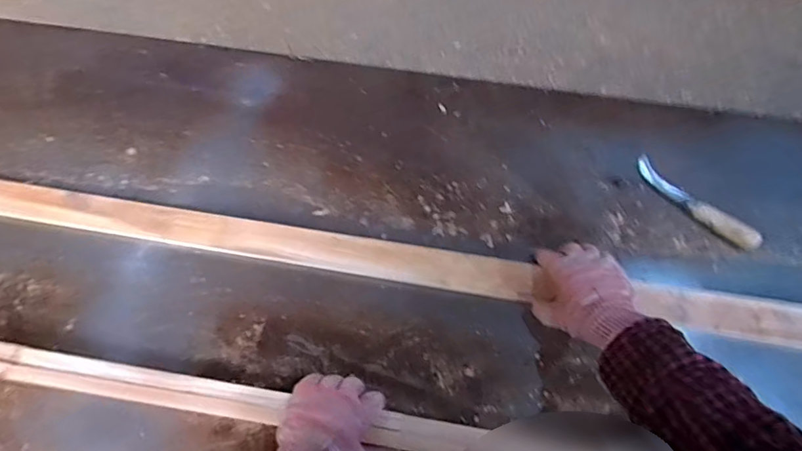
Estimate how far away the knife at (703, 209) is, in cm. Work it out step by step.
Edge pixels: (636, 164), (758, 247)
Actual size across the line of sight: about 19.3 cm
Size in pixels = sqrt((758 - 636)^2 + (247 - 164)^2) = 148 px
Focal length: about 520 px
Depth = focal length * actual size / size in pixels = 520 * 19.3 / 148 = 67.8 cm
